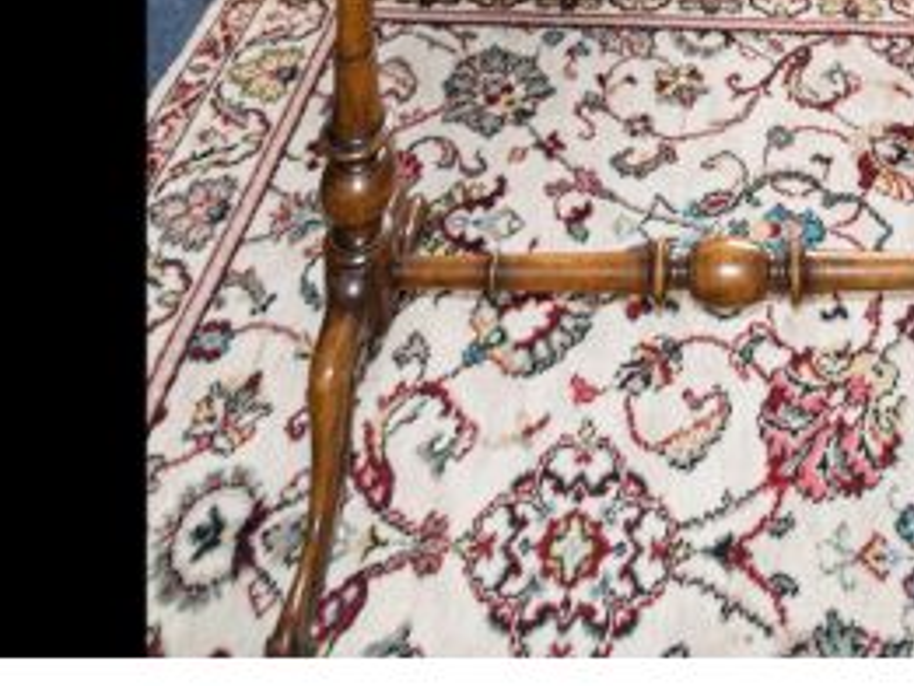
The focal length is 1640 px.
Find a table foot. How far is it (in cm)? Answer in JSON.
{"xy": [323, 474], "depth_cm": 152.6}
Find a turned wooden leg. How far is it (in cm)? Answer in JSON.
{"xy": [344, 281], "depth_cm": 163.6}
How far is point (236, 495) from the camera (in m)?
1.605
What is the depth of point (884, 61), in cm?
225.3
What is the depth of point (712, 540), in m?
1.564
